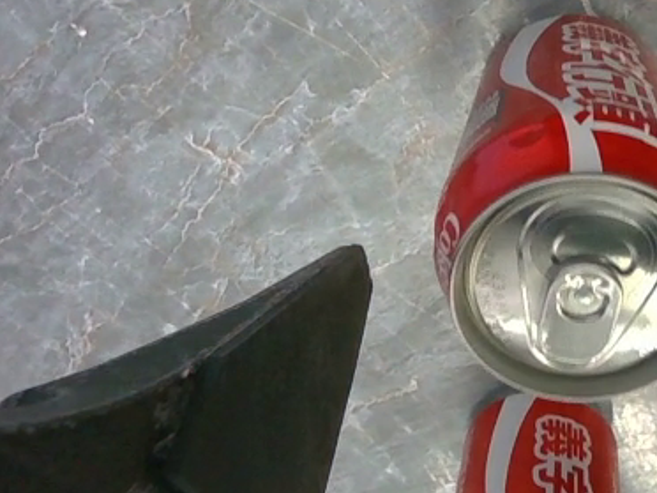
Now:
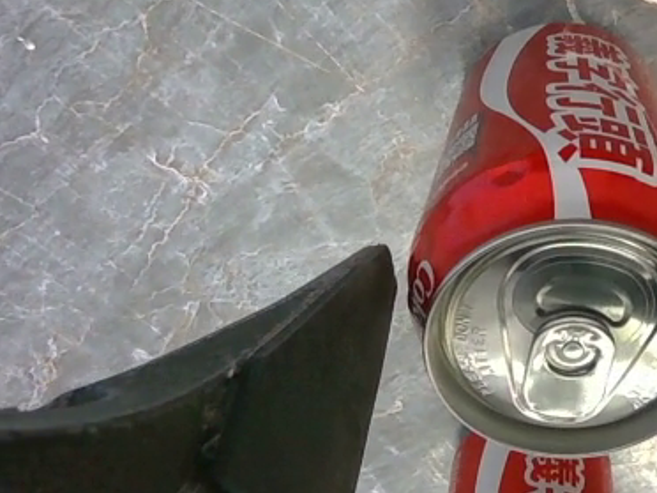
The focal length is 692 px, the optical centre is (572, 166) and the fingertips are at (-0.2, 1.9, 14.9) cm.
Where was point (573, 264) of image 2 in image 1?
[585, 215]
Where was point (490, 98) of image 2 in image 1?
[509, 76]
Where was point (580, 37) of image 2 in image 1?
[593, 27]
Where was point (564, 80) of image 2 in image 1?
[578, 60]
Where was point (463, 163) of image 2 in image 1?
[486, 129]
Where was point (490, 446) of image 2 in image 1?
[503, 414]
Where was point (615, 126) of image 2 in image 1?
[625, 97]
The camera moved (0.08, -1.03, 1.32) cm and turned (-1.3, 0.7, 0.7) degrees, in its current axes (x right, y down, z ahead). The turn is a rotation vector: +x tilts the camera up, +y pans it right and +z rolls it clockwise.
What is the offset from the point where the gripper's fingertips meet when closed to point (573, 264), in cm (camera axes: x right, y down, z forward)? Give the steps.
In image 1: (585, 215)
Lens distortion: small
Corrected for the turn = (585, 215) rotated by (1.3, -0.7, -0.7) degrees = (577, 199)
Shift in y = 199 - 264 = -65 px
Pixels from centre = 199 - 166 = 33 px
Depth = (focal length * move down - pixels from centre * move ahead) / shift = (692 * (-1.03) - 33 * 1.32) / (-65) = (-712.76 - 43.56) / (-65) = -756.32 / (-65) = 11.6 cm
Right of the camera = (x - centre x) * depth / focal length = (573 - 572) * 11.6 / 692 = 0.0 cm
Down from the camera = (y - centre y) * depth / focal length = (264 - 166) * 11.6 / 692 = 1.6 cm
From the fingertips = (right, down, depth) - fingertips = (0.0, 1.6, 11.6) - (-0.2, 1.9, 14.9) = (0.2, -0.3, -3.3) cm
Between the fingers? no
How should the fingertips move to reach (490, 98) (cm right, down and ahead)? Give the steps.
In image 1: (509, 76)
Lens distortion: small
Corrected for the turn = (509, 76) rotated by (1.3, -0.7, -0.7) degrees = (499, 61)
Shift in y = 61 - 98 = -37 px
Pixels from centre = 61 - 166 = -105 px
Depth = (focal length * move down - pixels from centre * move ahead) / shift = (692 * (-1.03) - (-105) * 1.32) / (-37) = (-712.76 - (-138.6)) / (-37) = -574.16 / (-37) = 15.5 cm
Right of the camera = (x - centre x) * depth / focal length = (490 - 572) * 15.5 / 692 = -1.8 cm
Down from the camera = (y - centre y) * depth / focal length = (98 - 166) * 15.5 / 692 = -1.5 cm
From the fingertips = (right, down, depth) - fingertips = (-1.8, -1.5, 15.5) - (-0.2, 1.9, 14.9) = (-1.6, -3.4, 0.6) cm
Between the fingers? no
